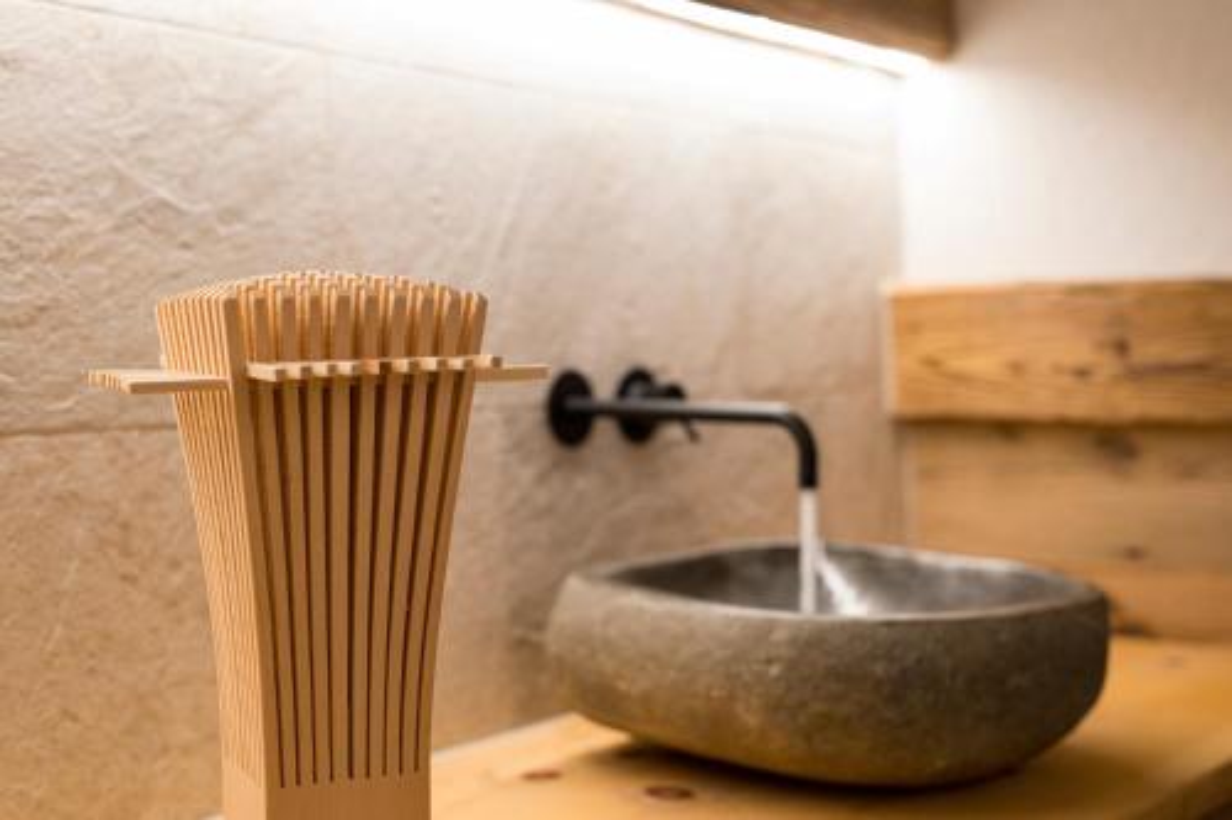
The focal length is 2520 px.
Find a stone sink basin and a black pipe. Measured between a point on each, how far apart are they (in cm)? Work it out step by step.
Stone sink basin: pixel (834, 673), depth ≈ 158.7 cm
Black pipe: pixel (676, 410), depth ≈ 187.1 cm
Difference across the image ≈ 19.0 cm
Depth difference = 187.1 − 158.7 = 28.4 cm
Distance = √(difference across the image² + depth difference²) = √(19.0² + 28.4²) = 34.2 cm
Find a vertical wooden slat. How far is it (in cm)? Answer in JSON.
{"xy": [252, 545], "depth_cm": 135.2}
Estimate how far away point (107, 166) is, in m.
1.561
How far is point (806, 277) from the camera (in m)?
2.190
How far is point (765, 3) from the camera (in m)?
1.934
